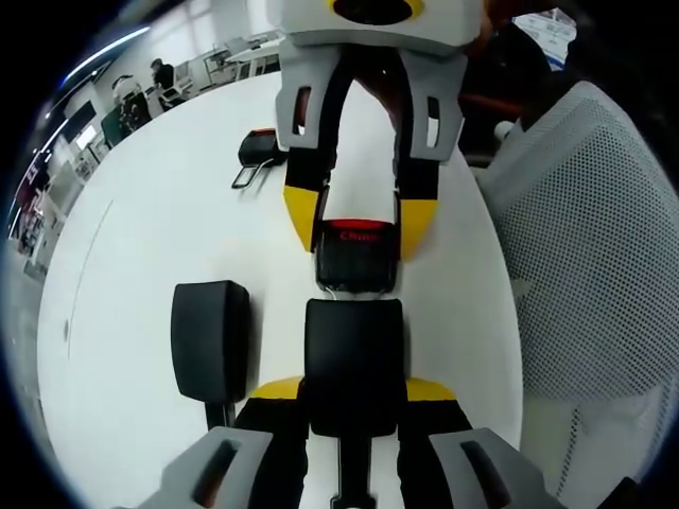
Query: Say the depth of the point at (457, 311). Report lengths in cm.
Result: Estimated at 14.6 cm.
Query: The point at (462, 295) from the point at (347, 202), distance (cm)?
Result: About 12.0 cm, straight-line.
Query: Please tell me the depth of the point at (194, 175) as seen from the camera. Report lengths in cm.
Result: Approximately 21.7 cm.
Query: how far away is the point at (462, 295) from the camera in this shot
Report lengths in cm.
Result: That's 15.1 cm.
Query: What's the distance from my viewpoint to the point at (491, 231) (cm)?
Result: The camera is 17.3 cm from the point at (491, 231).
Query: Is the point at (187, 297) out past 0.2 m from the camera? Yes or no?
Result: No.
